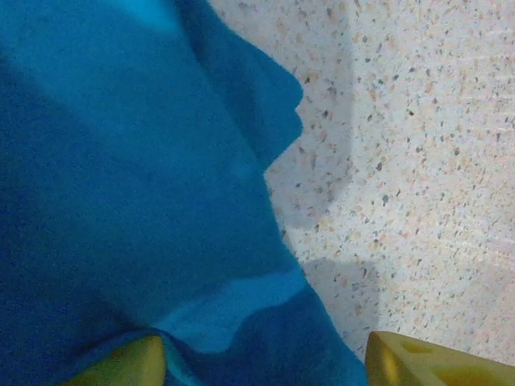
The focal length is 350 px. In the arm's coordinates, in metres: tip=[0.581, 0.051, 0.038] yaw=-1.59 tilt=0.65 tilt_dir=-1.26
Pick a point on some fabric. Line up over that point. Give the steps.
Fabric: at (129, 123)
Where the gripper would land: (233, 326)
Gap right in the picture ≈ -0.024 m
Gap up in the picture ≈ 0.058 m
Picture right, in the arm's axes = (cos(yaw), sin(yaw)) = (cos(-1.59), sin(-1.59)) = (-0.019, -1.000)
Picture up, in the arm's axes = (-sin(yaw), cos(yaw)) = (1.000, -0.019)
Move = gap right × picture right + gap up × picture up = -0.024 × (-0.019, -1.000) + 0.058 × (1.000, -0.019) = (0.058, 0.023) m
New position = tip + move = (0.581, 0.051) + (0.058, 0.023) = (0.639, 0.074) m
Length of the move = √(0.058² + 0.023²) = 0.062 m
Lined up to begin with (within 0.02 m)? 0.062 ≥ 0.02, so no
